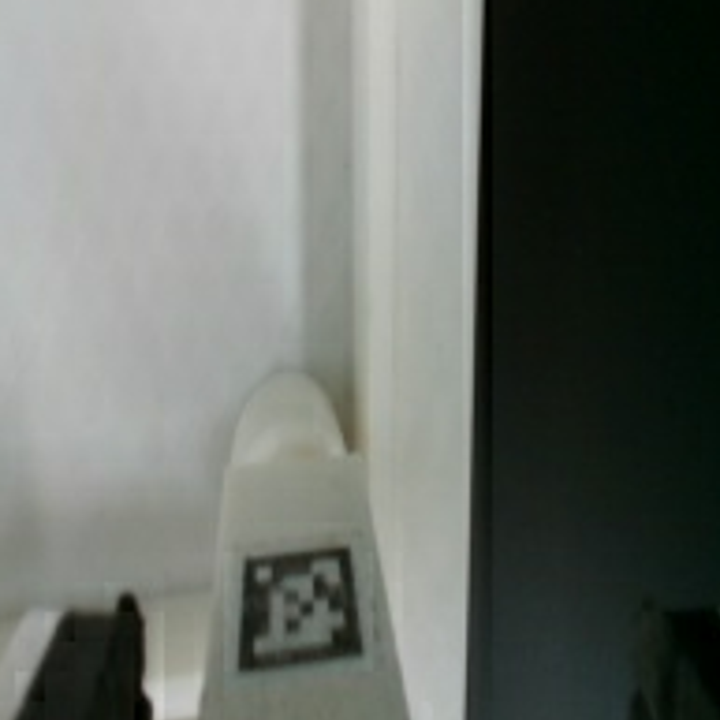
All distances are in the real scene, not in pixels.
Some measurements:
[INFO] range the point at x=72, y=270 to the point at x=524, y=87: 126 millimeters
[INFO] the point at x=345, y=524 distance to camera: 117 millimeters
[INFO] camera distance difference the point at x=680, y=326 vs the point at x=203, y=13: 41 millimeters
[INFO] deeper of the point at x=292, y=546 and the point at x=240, y=427: The point at x=240, y=427
